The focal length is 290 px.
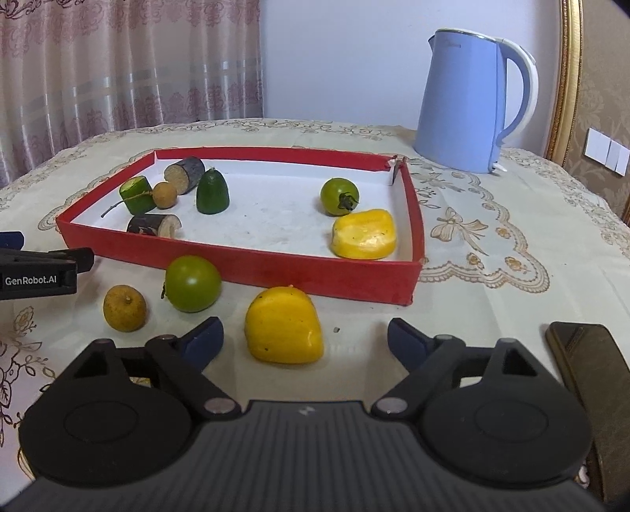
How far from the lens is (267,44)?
1112 millimetres

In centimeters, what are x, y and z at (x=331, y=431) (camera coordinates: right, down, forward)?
(0.5, 3.5, 4.9)

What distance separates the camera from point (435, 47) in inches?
14.01

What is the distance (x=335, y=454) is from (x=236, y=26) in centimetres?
145.3

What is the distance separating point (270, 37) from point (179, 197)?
3.983ft

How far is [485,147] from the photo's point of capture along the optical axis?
377 mm

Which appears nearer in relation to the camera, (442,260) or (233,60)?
(442,260)

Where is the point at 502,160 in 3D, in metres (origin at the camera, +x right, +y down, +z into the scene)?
(0.389, -0.176, 0.469)

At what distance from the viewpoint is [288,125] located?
577 mm

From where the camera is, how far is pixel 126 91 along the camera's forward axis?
807 mm

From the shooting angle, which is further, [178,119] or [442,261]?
[178,119]

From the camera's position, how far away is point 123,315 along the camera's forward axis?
0.141 metres

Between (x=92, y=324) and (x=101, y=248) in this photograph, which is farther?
(x=101, y=248)

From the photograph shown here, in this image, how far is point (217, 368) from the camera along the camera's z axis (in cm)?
13.8

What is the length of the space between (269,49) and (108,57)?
2.419ft

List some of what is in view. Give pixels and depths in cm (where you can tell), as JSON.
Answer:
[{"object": "red tray", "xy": [276, 268], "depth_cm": 17.2}, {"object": "brown round fruit", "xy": [124, 307], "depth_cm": 14.2}, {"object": "dark phone", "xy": [583, 355]}, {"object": "blue kettle", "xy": [465, 106], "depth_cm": 35.6}, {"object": "green tomato", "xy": [340, 196], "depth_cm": 24.3}, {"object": "longan", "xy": [164, 194], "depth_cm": 25.9}]

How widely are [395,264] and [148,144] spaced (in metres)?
0.546

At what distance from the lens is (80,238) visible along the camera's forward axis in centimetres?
20.0
